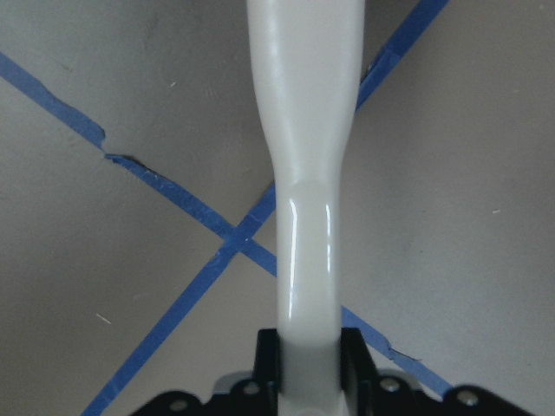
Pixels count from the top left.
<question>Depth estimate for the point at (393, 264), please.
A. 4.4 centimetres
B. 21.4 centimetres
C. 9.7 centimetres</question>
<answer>B.</answer>
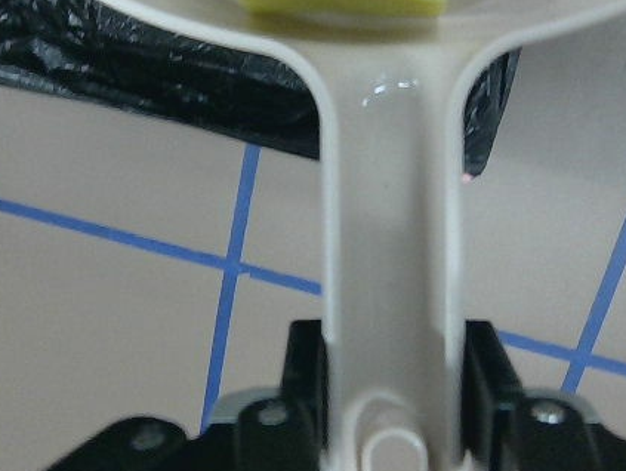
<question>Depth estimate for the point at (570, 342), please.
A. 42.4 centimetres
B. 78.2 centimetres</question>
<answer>A.</answer>
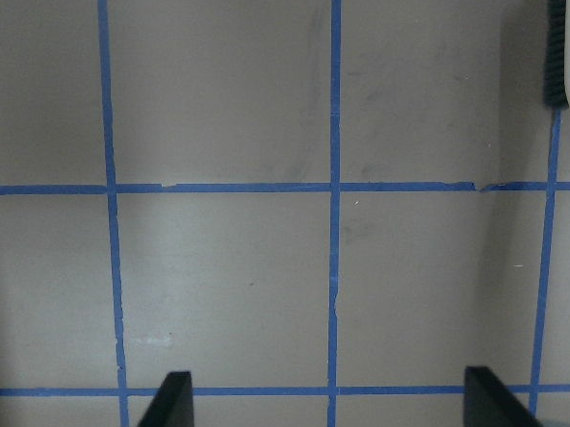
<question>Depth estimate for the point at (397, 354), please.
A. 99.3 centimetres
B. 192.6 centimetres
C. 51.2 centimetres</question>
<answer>C.</answer>
